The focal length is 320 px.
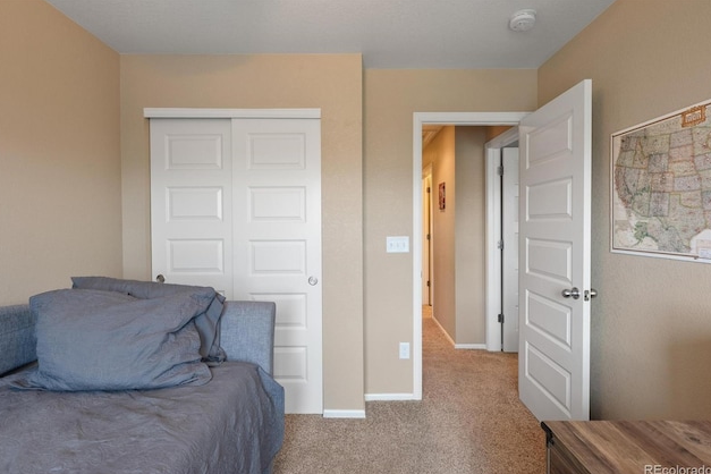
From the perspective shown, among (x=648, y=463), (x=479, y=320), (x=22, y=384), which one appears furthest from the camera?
(x=479, y=320)

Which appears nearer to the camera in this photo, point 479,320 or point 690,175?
point 690,175

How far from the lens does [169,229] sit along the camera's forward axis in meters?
2.32

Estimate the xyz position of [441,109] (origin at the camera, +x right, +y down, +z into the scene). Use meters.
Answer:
(0.65, -0.96, 2.45)

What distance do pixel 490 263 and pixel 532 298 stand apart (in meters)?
1.20

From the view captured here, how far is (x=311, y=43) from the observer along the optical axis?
2.10 meters

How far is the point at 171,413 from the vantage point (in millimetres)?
1029

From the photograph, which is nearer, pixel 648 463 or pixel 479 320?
pixel 648 463

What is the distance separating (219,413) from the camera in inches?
42.8

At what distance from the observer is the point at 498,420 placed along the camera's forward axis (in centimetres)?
217

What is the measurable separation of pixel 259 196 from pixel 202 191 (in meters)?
0.41

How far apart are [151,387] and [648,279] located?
85.0 inches

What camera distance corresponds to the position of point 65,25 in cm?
183

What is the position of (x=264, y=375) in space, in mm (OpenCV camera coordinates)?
(-417, 640, 1493)

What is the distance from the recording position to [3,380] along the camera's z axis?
122cm

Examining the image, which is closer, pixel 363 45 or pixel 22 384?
pixel 22 384

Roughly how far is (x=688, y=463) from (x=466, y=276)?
2759mm

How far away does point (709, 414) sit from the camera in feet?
4.14

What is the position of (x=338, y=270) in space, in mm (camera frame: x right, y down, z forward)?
(-117, 232, 2251)

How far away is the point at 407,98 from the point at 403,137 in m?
0.30

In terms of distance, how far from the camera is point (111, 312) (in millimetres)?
1251

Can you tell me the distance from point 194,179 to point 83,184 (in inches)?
24.1

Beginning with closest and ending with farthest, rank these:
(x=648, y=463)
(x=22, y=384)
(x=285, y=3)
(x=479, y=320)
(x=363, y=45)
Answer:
(x=648, y=463), (x=22, y=384), (x=285, y=3), (x=363, y=45), (x=479, y=320)
